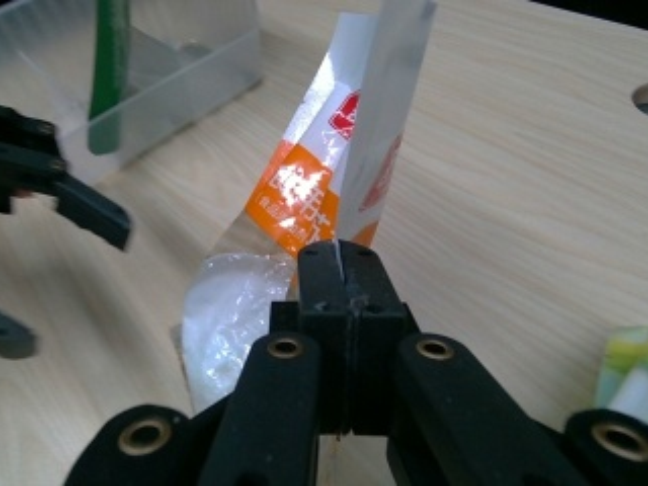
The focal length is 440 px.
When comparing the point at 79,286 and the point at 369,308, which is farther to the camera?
the point at 79,286

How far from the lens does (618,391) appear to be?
162 mm

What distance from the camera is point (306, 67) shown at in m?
0.404

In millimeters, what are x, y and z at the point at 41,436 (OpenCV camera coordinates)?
(-145, 100, 214)

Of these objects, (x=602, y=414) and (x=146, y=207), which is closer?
(x=602, y=414)

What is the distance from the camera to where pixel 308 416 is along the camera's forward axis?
55mm

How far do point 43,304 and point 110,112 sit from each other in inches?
5.45

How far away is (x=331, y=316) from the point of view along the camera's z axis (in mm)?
77

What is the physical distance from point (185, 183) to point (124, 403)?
0.164 m

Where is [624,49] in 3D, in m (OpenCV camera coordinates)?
(0.239, -0.155, 0.370)

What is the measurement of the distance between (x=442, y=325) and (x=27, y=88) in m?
0.392

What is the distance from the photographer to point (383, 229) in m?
0.277

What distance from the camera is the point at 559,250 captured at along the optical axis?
25.6 centimetres

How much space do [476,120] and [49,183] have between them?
0.930 ft

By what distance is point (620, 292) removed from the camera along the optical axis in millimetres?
237

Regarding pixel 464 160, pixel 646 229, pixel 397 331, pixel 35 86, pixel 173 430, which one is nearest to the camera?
pixel 173 430

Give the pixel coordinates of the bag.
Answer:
(306, 193)

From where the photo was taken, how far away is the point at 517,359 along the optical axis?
219 millimetres
